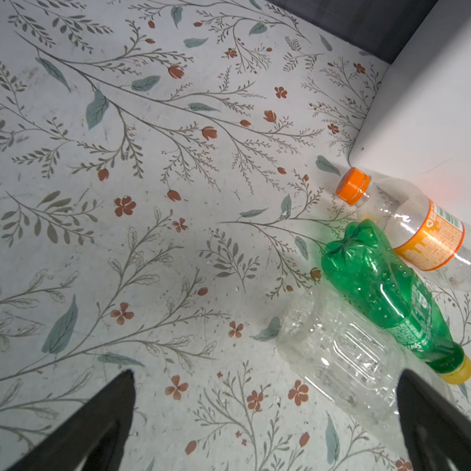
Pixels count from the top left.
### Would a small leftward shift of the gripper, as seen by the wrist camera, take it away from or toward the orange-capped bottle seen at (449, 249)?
away from

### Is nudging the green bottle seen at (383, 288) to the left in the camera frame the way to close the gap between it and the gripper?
yes

